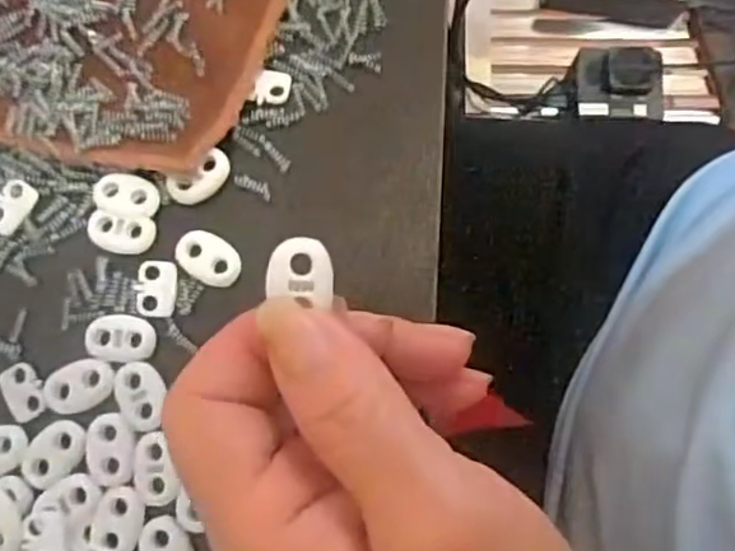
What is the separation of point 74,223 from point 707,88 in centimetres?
64.8

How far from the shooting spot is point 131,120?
0.254 m

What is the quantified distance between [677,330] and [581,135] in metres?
0.453

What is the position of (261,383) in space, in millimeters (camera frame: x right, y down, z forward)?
(-24, 24, 167)

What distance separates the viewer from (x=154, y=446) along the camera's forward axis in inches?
9.24

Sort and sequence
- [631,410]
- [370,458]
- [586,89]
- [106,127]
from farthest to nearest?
[586,89]
[631,410]
[106,127]
[370,458]

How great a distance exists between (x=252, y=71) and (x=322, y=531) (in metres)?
0.167

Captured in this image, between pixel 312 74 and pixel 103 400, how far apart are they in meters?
0.130

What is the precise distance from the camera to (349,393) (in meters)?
0.154

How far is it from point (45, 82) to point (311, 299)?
149mm

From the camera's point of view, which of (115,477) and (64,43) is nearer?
(115,477)

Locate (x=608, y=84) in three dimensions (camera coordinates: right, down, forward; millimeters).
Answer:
(214, -170, 662)

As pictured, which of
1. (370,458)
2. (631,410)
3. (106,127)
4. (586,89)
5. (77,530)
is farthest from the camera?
(586,89)

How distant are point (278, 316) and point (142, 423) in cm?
9.5

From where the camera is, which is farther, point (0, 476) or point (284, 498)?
point (0, 476)

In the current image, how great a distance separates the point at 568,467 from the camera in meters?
0.341

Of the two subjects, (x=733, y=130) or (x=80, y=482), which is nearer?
(x=80, y=482)

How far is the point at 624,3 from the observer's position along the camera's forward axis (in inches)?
28.66

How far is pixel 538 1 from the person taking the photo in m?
0.735

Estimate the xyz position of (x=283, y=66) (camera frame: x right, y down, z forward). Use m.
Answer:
(-0.030, -0.073, 0.260)

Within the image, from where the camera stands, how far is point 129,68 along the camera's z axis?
0.259 metres

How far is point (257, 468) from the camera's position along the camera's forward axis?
0.510 feet

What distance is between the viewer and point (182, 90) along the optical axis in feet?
0.843
